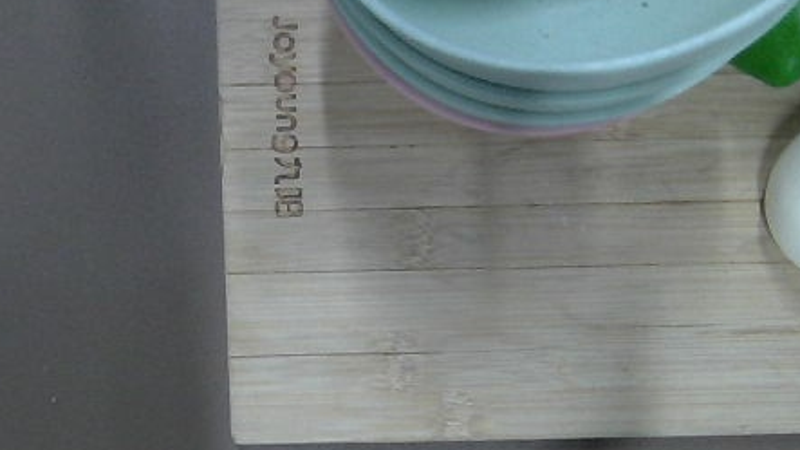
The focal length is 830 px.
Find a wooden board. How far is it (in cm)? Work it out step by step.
Pixel: (468, 282)
Opposite edges: (224, 173), (769, 165)
Apparent size = √((769 - 224)² + (173 - 165)²) = 545 px
True size ≈ 19.9 cm
Depth = focal length · true size / apparent size = 830 · 19.9 / 545 = 30.3 cm
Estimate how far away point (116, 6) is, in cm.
31.1
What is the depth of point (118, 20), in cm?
31.2
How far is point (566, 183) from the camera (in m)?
0.306
